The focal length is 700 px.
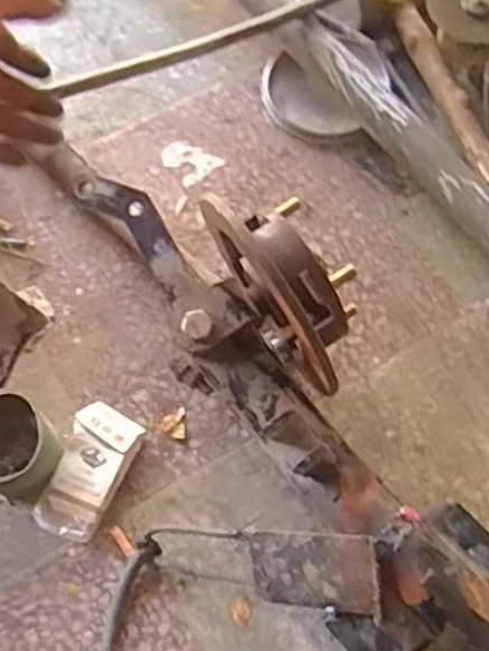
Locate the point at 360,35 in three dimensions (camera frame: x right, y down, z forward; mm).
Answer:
(142, -358, 891)

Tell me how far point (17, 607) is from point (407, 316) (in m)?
0.48

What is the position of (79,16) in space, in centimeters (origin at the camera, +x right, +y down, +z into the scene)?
(-21.5, -40.3, 92.4)

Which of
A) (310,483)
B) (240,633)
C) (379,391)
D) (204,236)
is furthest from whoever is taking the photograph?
(204,236)

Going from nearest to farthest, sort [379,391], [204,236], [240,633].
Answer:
[240,633] < [379,391] < [204,236]

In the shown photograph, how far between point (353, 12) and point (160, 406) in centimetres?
54.6

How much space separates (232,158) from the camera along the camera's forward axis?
0.83 metres

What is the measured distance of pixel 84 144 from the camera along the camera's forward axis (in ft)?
2.79

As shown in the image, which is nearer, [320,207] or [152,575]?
[152,575]

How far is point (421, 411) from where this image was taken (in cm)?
70.2

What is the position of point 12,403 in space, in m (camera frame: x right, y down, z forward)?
(-0.218, 0.073, 0.646)

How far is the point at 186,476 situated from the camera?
0.67m

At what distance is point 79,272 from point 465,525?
0.46 m

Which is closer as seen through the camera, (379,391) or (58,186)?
(379,391)

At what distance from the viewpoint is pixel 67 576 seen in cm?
62.7

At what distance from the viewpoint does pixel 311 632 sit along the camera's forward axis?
0.61 metres

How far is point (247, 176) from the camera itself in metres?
0.82

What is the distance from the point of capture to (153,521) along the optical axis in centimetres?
65.1

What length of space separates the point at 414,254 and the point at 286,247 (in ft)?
0.74

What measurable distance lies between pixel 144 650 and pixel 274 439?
230mm

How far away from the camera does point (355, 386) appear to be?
710mm

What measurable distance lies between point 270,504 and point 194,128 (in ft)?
1.49

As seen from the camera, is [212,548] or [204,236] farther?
[204,236]
